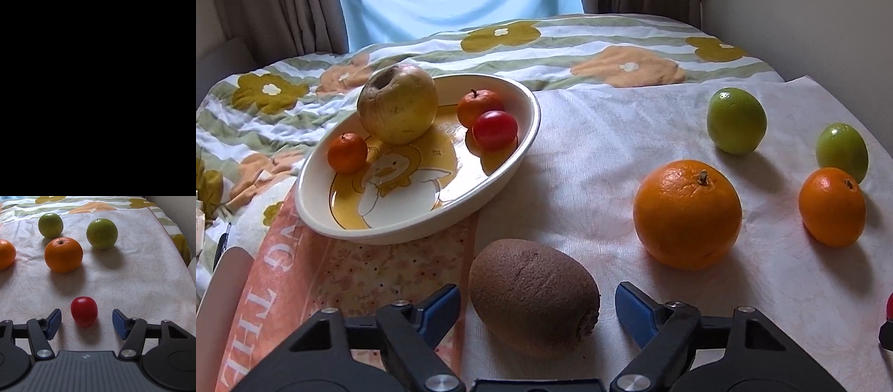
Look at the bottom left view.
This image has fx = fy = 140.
> Which has the larger distance to the camera, the pale cloth at [132, 279] or the small red tomato at [84, 310]? Reply in plain English.
Between the small red tomato at [84, 310] and the pale cloth at [132, 279], the one that lies farther from the camera is the pale cloth.
> Compute the depth of the point at [70, 255] in camera coordinates. Measure in centimeters. Reply in plain English.
Along the camera's viewing axis, the point at [70, 255] is 19 cm out.
> Please estimate how far the small red tomato at [84, 310] lies from the pale cloth at [132, 279]. Measure in centimeters. Reply in plain English.
The straight-line distance between the small red tomato at [84, 310] and the pale cloth at [132, 279] is 9 cm.
> How far is the point at [98, 298] from me, looking through this camera? Measure in centimeters. Reply in plain English.
Looking through the camera, the point at [98, 298] is about 19 cm away.
> Tell me how far into the scene the point at [179, 227] sits, measured from the camera. Measure in centimeters. Reply in plain English.
The point at [179, 227] lies at roughly 82 cm from the camera.
